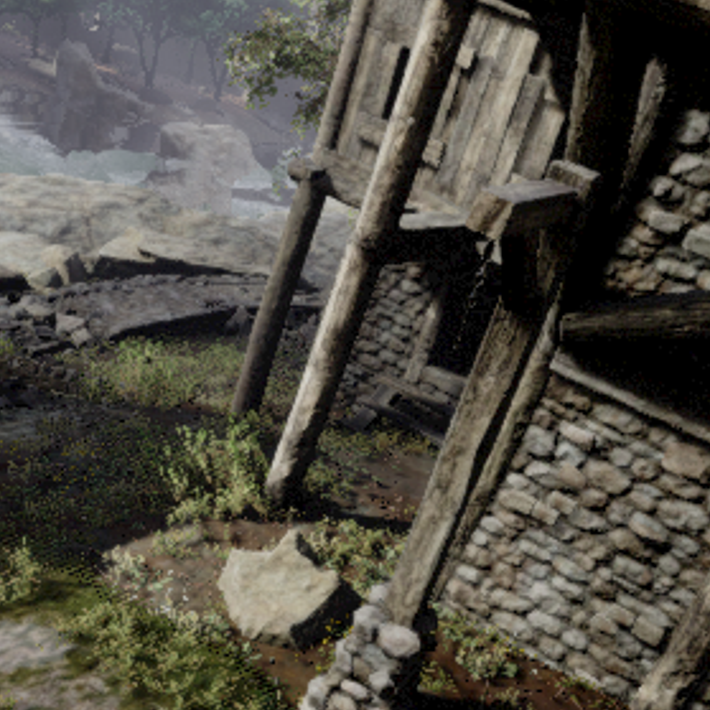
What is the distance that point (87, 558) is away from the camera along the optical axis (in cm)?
840

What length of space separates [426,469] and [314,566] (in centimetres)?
465

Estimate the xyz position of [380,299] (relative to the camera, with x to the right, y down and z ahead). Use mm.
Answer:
(452, -885, 14254)

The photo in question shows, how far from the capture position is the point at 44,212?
24.3 m

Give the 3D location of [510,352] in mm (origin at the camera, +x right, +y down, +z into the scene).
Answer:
(1024, 10, 5368)

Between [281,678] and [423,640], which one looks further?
[281,678]

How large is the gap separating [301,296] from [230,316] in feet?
16.7

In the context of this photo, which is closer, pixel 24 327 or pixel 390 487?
pixel 390 487

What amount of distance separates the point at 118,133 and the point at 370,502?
48823 millimetres

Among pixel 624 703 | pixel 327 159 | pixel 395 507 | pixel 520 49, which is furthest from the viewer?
pixel 327 159

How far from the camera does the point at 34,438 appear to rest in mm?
11298

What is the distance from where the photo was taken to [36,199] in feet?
81.7

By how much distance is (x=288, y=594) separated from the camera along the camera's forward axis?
7.91 metres

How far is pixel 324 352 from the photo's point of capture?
9.19m

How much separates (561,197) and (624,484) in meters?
3.72

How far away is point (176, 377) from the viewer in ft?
45.2

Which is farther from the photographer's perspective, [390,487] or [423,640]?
[390,487]

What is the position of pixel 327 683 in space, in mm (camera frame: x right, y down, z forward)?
(-230, 2742, 6481)

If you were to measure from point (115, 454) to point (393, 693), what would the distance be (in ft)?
19.2

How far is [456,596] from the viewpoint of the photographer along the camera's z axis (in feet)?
27.9

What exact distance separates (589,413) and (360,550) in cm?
344

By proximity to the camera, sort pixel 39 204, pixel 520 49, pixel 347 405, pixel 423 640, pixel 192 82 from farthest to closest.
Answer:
pixel 192 82 → pixel 39 204 → pixel 347 405 → pixel 520 49 → pixel 423 640

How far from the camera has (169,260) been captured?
2233 cm
